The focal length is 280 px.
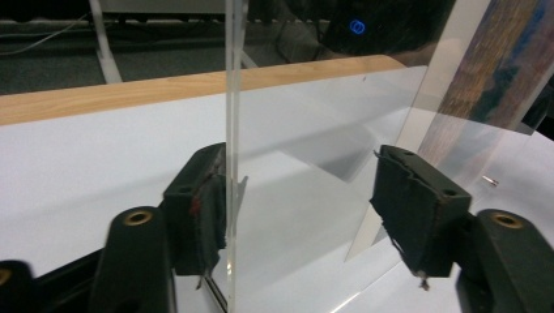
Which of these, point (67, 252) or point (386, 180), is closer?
point (386, 180)

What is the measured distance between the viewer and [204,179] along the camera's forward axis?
0.260 ft

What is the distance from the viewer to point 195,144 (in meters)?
0.28

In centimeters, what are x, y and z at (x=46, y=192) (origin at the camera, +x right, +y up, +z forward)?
(-17.1, -2.6, 20.9)

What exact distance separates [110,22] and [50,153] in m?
1.92

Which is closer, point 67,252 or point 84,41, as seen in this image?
point 67,252

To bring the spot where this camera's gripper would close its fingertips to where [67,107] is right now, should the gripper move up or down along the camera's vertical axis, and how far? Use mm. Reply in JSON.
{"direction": "up", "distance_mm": 55}

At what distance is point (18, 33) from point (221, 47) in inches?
43.03

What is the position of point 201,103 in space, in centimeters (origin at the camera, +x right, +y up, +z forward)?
(-8.7, 6.2, 32.8)

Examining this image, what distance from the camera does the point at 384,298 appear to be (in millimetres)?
202

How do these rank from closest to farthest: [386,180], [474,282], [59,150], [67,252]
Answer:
[474,282] < [386,180] < [67,252] < [59,150]

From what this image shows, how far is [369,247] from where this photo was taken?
230 mm

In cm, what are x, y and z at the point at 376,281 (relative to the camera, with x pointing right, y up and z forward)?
(7.4, -9.3, 21.0)

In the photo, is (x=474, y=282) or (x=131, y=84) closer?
(x=474, y=282)

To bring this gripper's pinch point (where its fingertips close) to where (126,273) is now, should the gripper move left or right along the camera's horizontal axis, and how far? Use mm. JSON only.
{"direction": "left", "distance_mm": 38}

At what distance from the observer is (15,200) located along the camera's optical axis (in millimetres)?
199

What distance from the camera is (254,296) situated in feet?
0.61

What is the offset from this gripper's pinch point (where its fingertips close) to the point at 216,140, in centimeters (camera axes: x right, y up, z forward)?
(-7.1, 1.9, 17.5)

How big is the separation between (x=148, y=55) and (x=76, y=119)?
1.60 metres

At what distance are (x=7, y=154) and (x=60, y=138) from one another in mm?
37

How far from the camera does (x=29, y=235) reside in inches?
7.26

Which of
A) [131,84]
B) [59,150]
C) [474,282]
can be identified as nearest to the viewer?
[474,282]

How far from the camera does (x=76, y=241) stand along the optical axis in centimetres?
18.7

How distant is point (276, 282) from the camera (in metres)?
0.20

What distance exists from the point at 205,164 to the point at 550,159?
20.36 inches

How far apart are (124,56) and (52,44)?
360mm

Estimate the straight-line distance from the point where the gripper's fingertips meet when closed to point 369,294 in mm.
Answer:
143
